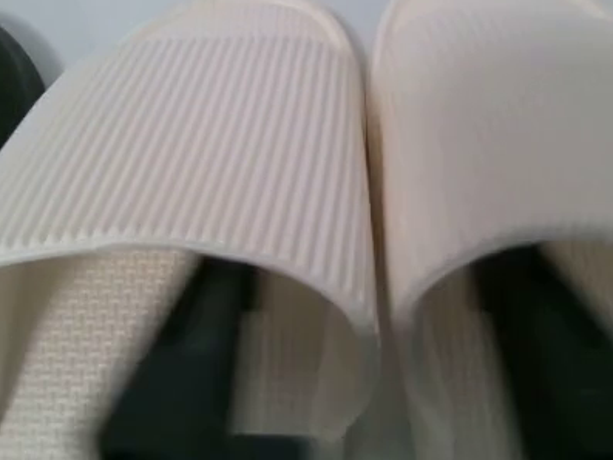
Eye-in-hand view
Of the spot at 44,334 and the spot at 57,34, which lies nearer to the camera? The spot at 44,334 is closer.
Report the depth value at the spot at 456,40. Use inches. Its depth is about 5.7 inches.
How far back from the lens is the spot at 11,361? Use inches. The depth is 5.3 inches.
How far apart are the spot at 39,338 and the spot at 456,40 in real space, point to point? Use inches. approx 5.6 inches
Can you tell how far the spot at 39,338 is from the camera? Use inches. Close to 5.4 inches.
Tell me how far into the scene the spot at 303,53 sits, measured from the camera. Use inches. About 5.6 inches from the camera.
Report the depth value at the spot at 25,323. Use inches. Somewhere near 5.4 inches.
